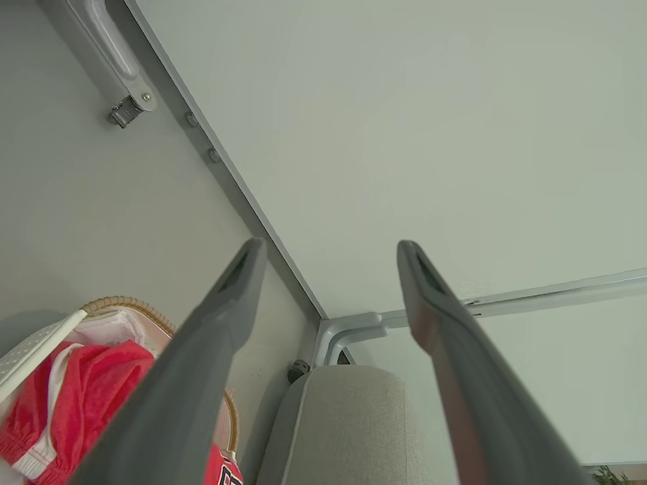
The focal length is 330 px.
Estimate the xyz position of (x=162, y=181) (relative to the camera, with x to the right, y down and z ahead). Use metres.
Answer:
(-0.313, -0.120, 0.638)

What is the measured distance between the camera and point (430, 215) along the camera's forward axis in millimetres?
718

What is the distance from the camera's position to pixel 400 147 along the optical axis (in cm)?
63.6

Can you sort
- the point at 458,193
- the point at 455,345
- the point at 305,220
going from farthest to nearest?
the point at 305,220 → the point at 458,193 → the point at 455,345

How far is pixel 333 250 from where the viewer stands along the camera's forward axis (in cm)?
82.8

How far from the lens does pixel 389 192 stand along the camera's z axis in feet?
2.304

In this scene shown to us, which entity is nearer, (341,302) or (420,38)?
(420,38)

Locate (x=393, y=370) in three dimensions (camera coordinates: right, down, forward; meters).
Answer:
(0.235, 0.422, 1.103)

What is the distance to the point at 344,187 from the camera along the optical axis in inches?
28.08

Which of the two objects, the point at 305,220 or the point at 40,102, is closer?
the point at 40,102

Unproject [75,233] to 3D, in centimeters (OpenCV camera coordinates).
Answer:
(-36.3, -1.3, 47.4)

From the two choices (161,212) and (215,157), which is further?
(215,157)

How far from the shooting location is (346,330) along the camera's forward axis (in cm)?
100.7

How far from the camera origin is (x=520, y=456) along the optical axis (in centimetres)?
5.2

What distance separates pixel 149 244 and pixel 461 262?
669 millimetres

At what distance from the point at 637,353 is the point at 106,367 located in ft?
3.914

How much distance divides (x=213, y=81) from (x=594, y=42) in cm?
63.9

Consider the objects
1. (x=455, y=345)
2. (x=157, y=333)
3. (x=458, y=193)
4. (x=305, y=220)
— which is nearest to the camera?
(x=455, y=345)

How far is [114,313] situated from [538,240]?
78.3 centimetres

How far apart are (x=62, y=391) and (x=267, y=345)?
55.0cm

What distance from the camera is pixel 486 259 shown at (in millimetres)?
764

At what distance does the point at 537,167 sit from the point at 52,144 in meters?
0.815

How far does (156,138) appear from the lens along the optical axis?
645mm
